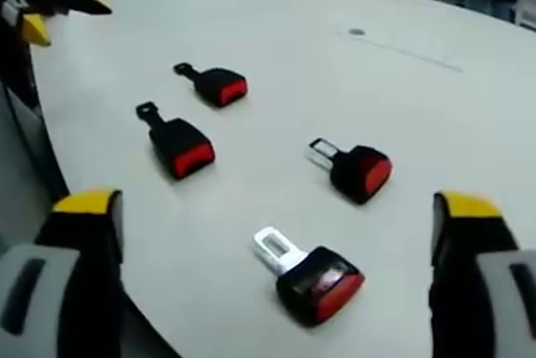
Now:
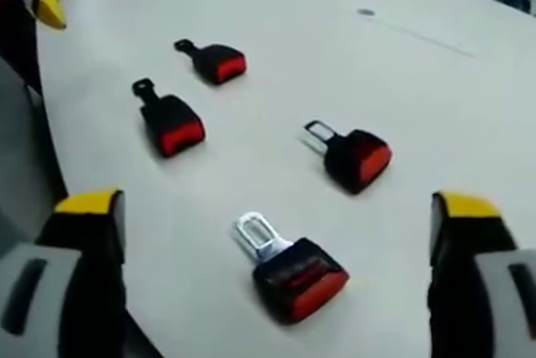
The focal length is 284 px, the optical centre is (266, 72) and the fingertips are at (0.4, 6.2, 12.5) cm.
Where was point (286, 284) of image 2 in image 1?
[310, 290]
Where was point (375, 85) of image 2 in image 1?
[370, 102]
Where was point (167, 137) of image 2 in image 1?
[178, 160]
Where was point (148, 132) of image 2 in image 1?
[158, 155]
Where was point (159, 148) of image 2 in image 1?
[171, 171]
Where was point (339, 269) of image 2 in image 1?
[355, 272]
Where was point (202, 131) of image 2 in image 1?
[212, 153]
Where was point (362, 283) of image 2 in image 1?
[375, 284]
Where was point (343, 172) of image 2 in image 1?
[348, 185]
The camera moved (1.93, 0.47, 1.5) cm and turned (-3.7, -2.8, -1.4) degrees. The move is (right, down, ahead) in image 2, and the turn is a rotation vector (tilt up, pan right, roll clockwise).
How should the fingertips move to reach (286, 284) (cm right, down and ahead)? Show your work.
Same point in image 1: (310, 290)
Lens distortion: too large to triangulate
Depth ≈ 13.0 cm
Right of the camera ≈ 1.2 cm
Down from the camera ≈ 12.2 cm
Offset = (right, down, depth) - fingertips = (1.2, 12.2, 13.0) - (0.4, 6.2, 12.5) = (0.8, 6.0, 0.5) cm
If I closed now, would that point be between the fingertips? no
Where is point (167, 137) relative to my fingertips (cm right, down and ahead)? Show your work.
Same point in image 1: (178, 160)
Lens distortion: small
With the camera's turn undone = (178, 160) rotated by (3.7, 2.8, 1.4) degrees = (193, 137)
Disparity in x = 193 - 167 = 26 px
Pixels from centre = 193 - 266 = -73 px
Depth = (focal length · move right - pixels from centre · move ahead) / disparity = (284 · 1.93 - (-73) · 1.5) / 26 = (548.12 - (-109.5)) / 26 = 657.62 / 26 = 25.3 cm
Right of the camera ≈ -9.4 cm
Down from the camera ≈ 6.2 cm
Offset = (right, down, depth) - fingertips = (-9.4, 6.2, 25.3) - (0.4, 6.2, 12.5) = (-9.8, 0.0, 12.8) cm
If I closed now, would that point be between the fingertips? no
